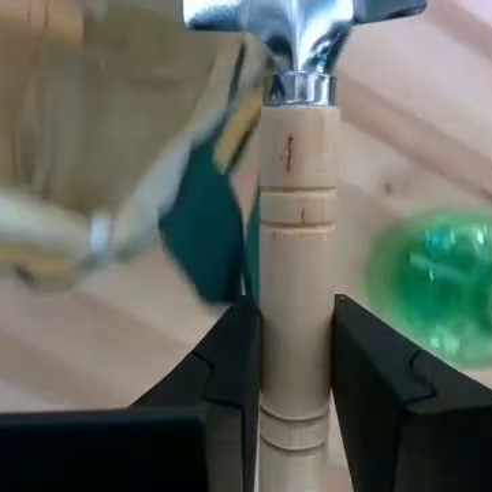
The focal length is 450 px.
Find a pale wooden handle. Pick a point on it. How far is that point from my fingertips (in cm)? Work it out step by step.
Where the fingertips would meet: at (303, 319), depth ~ 10.9 cm
Pale wooden handle: at (298, 127), depth ~ 8.9 cm
Forward = object depth - fingertip depth = 8.9 - 10.9 = -2.0 cm
Right of the fingertips ~ -0.3 cm
Down from the fingertips ~ -4.2 cm
Distance = sqrt(forward**2 + right**2 + down**2) = sqrt((-2.0)**2 + (-0.3)**2 + (-4.2)**2) = 4.7 cm
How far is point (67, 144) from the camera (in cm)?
25.5
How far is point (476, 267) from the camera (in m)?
0.278
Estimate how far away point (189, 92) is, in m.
0.261
